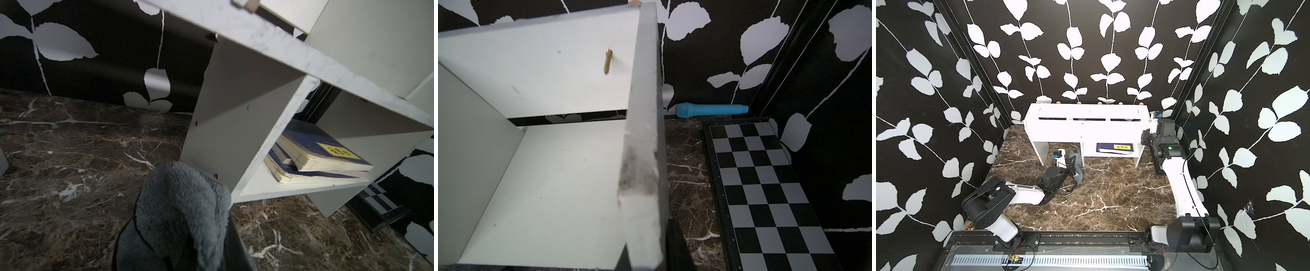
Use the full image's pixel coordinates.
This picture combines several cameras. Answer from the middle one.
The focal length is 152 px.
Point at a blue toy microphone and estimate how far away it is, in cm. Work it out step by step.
Pixel: (710, 109)
Endpoints: (674, 110), (748, 110)
Apparent size = 748 - 674 = 74 px
Physical size ≈ 23.5 cm
Depth = focal length * physical size / apparent size = 152 * 23.5 / 74 = 48.3 cm
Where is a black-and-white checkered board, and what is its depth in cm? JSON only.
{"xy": [766, 188], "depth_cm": 33.1}
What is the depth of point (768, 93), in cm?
42.7
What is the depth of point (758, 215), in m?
0.308
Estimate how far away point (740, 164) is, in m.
0.365
